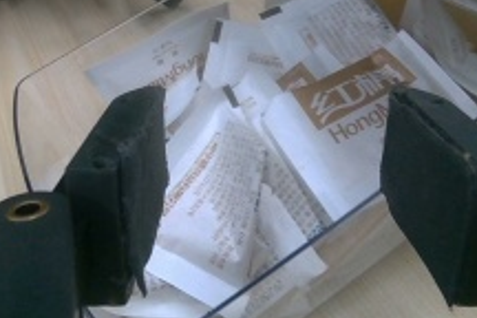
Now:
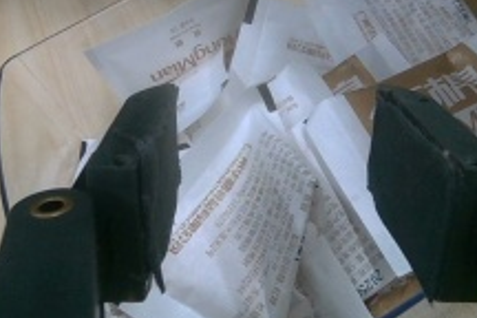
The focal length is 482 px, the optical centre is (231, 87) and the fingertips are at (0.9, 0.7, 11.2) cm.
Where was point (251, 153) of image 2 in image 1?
[220, 138]
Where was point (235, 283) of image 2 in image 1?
[210, 233]
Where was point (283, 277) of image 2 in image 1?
[246, 223]
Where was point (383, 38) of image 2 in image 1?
[322, 48]
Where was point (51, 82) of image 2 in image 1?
[52, 104]
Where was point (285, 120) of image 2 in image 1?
[247, 114]
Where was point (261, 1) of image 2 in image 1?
[225, 24]
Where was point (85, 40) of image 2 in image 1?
[78, 66]
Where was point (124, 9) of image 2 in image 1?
[110, 38]
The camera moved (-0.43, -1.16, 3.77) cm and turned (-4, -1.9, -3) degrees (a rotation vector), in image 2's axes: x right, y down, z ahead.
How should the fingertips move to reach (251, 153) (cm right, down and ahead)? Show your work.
Same point in image 1: (220, 138)
Lens distortion: small
Without the rotation = (220, 138) rotated by (4, 1.9, 3) degrees = (234, 104)
Disparity in y = 104 − 153 = -49 px
Pixels from centre = 104 − 87 = 17 px
Depth = (focal length × move down − pixels from centre × move ahead) / disparity = (482 × (-1.16) − 17 × 3.77) / (-49) = (-559.12 − 64.09) / (-49) = -623.21 / (-49) = 12.7 cm
Right of the camera = (x − centre x) × depth / focal length = (251 − 231) × 12.7 / 482 = 0.5 cm
Down from the camera = (y − centre y) × depth / focal length = (153 − 87) × 12.7 / 482 = 1.7 cm
From the fingertips = (right, down, depth) − fingertips = (0.5, 1.7, 12.7) − (0.9, 0.7, 11.2) = (-0.4, 1.0, 1.5) cm
Between the fingers? maybe
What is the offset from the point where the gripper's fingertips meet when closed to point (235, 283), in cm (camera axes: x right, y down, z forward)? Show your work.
Same point in image 1: (210, 233)
Lens distortion: small
Without the rotation = (210, 233) rotated by (4, 1.9, 3) degrees = (220, 196)
Disparity in y = 196 − 283 = -87 px
Pixels from centre = 196 − 87 = 109 px
Depth = (focal length × move down − pixels from centre × move ahead) / disparity = (482 × (-1.16) − 109 × 3.77) / (-87) = (-559.12 − 410.93) / (-87) = -970.05 / (-87) = 11.2 cm
Right of the camera = (x − centre x) × depth / focal length = (235 − 231) × 11.2 / 482 = 0.1 cm
Down from the camera = (y − centre y) × depth / focal length = (283 − 87) × 11.2 / 482 = 4.6 cm
From the fingertips = (right, down, depth) − fingertips = (0.1, 4.6, 11.2) − (0.9, 0.7, 11.2) = (-0.8, 3.9, 0.0) cm
Between the fingers? no
